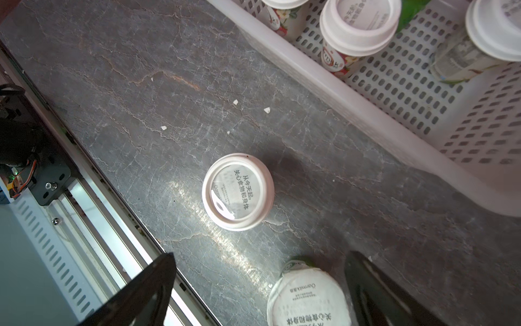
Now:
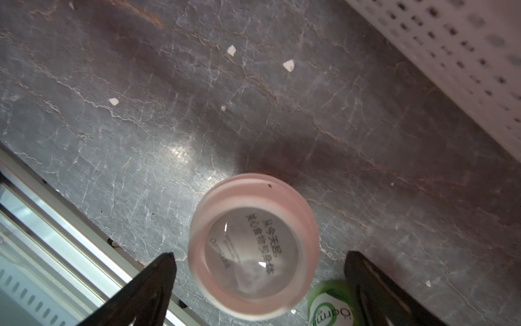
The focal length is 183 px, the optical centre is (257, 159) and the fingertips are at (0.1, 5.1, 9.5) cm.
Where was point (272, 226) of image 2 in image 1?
[248, 180]
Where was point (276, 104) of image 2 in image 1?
[259, 131]
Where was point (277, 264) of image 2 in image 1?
[250, 203]
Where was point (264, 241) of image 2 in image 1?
[243, 189]
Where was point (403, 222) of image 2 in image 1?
[344, 208]
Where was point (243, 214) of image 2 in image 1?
[233, 169]
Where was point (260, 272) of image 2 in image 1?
[240, 207]
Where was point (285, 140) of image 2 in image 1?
[264, 152]
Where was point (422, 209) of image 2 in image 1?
[355, 198]
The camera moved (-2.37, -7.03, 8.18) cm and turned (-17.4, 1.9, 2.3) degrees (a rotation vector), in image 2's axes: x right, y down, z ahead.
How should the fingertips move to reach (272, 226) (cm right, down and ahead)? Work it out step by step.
Same point in image 1: (248, 180)
Lens distortion: small
Corrected for the turn = (248, 180) rotated by (17.4, -1.9, -2.3) degrees = (241, 124)
Shift in y = 124 - 226 = -102 px
Pixels from centre = 124 - 159 = -35 px
Depth = (focal length * move down - pixels from centre * move ahead) / shift = (183 * (-7.03) - (-35) * 8.18) / (-102) = (-1286.49 - (-286.3)) / (-102) = -1000.19 / (-102) = 9.8 cm
Right of the camera ≈ 0.8 cm
Down from the camera ≈ 3.4 cm
From the fingertips = (right, down, depth) - fingertips = (0.8, 3.4, 9.8) - (0.1, 5.1, 9.5) = (0.7, -1.7, 0.3) cm
Would the fingertips close on that exact spot? maybe
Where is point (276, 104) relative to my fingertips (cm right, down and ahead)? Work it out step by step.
Same point in image 1: (259, 131)
Lens distortion: small
Corrected for the turn = (259, 131) rotated by (17.4, -1.9, -2.3) degrees = (250, 69)
Shift in y = 69 - 104 = -35 px
Pixels from centre = 69 - 159 = -90 px
Depth = (focal length * move down - pixels from centre * move ahead) / shift = (183 * (-7.03) - (-90) * 8.18) / (-35) = (-1286.49 - (-736.2)) / (-35) = -550.29 / (-35) = 15.7 cm
Right of the camera ≈ 1.6 cm
Down from the camera ≈ -4.4 cm
From the fingertips = (right, down, depth) - fingertips = (1.6, -4.4, 15.7) - (0.1, 5.1, 9.5) = (1.5, -9.5, 6.2) cm
Would the fingertips close on that exact spot? no
